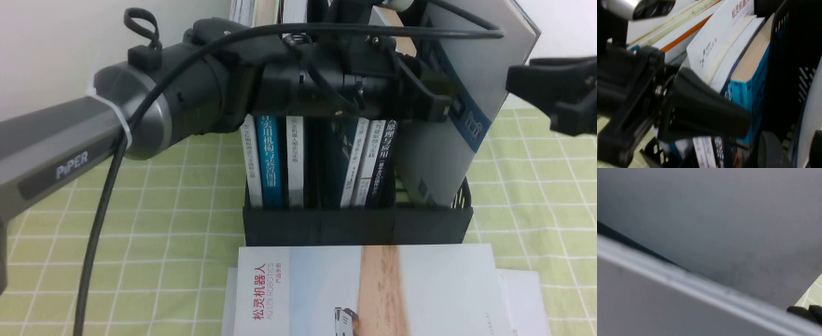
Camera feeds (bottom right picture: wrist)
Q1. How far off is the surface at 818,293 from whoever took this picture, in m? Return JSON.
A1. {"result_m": 0.563}

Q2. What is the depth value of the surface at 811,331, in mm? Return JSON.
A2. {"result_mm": 93}

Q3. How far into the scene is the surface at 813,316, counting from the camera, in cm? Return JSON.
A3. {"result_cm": 10.5}

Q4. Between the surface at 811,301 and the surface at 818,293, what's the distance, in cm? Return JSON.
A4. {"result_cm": 3.4}

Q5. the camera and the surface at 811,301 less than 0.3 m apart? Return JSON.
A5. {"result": false}

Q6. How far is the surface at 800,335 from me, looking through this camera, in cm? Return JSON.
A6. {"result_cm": 8.9}

